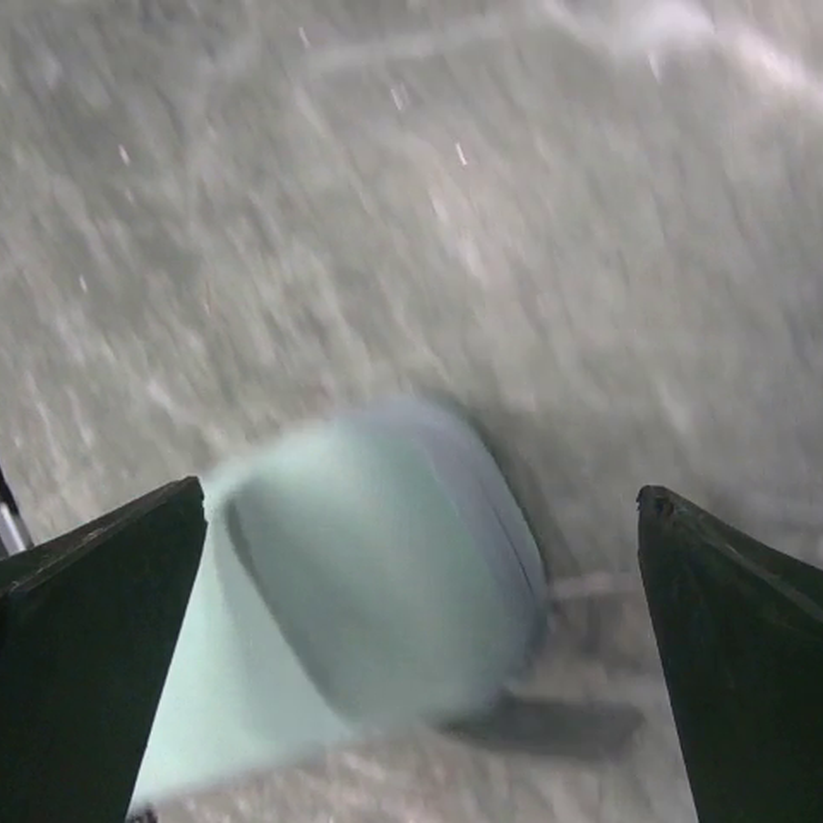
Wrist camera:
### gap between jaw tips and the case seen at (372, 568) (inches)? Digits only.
0.6

